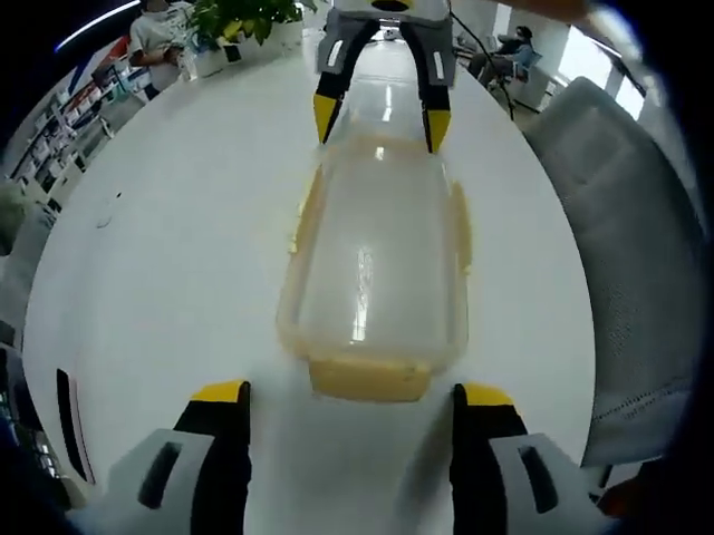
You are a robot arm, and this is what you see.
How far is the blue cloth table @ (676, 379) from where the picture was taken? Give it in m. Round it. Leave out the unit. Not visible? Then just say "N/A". N/A
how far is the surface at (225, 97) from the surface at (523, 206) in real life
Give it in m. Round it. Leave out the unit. 0.51
